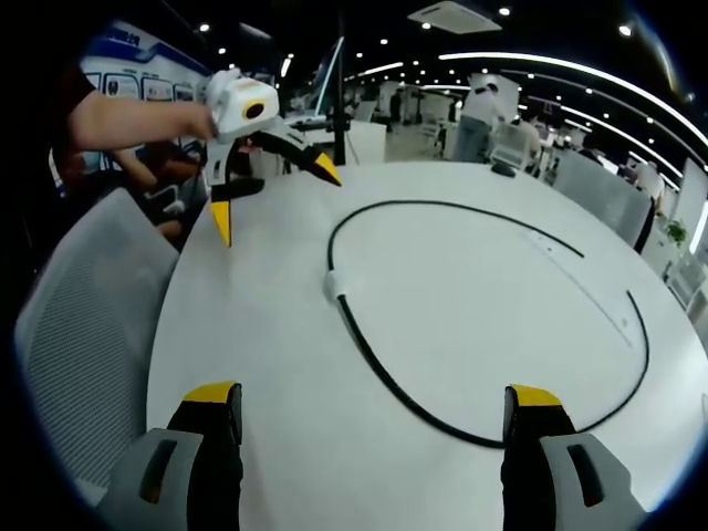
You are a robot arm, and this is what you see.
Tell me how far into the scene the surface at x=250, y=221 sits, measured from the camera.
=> ~37.1 cm
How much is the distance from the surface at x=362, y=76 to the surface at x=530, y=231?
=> ~605.4 cm
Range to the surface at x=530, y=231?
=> ~37.1 cm
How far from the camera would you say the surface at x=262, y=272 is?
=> ~26.8 cm
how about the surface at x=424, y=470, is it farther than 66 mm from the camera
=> yes
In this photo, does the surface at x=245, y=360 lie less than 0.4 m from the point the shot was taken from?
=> yes
